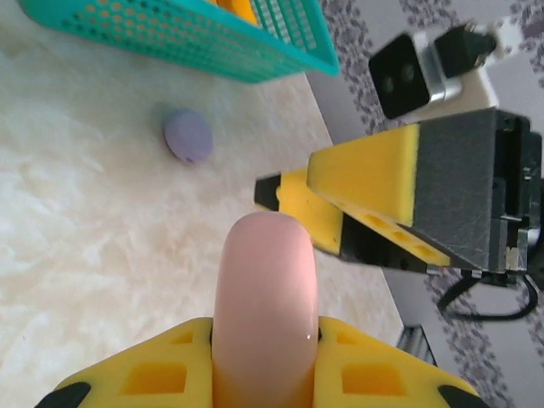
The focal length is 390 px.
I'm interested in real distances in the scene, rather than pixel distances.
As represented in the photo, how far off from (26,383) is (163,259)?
4.69 inches

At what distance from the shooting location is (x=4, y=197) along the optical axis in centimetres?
21.6

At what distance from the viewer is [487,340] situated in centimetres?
70.0

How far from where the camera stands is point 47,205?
0.773ft

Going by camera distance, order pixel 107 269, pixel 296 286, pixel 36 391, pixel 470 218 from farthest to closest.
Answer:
pixel 107 269 → pixel 36 391 → pixel 470 218 → pixel 296 286

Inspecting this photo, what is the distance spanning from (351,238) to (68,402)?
190 millimetres

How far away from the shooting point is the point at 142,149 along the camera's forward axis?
31.3cm

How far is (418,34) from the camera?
20.1 centimetres

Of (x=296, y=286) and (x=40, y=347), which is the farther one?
(x=40, y=347)

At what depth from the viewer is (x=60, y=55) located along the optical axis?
0.28 meters

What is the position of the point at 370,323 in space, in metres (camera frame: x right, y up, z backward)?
(0.142, -0.172, -0.570)

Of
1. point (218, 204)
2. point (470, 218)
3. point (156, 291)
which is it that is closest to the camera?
point (470, 218)

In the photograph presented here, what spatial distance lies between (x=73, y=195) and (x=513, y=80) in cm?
63.8

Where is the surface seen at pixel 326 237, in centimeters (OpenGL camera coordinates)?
(3.1, -2.0, -22.8)

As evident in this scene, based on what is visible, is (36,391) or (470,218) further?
(36,391)

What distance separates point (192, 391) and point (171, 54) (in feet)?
1.11

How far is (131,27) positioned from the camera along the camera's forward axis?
0.932 feet

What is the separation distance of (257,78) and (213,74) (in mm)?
55

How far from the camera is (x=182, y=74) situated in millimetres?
386

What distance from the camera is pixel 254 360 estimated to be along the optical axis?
6.9cm

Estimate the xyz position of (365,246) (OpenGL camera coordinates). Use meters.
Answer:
(0.056, -0.025, -0.235)

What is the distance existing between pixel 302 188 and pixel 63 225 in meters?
0.15
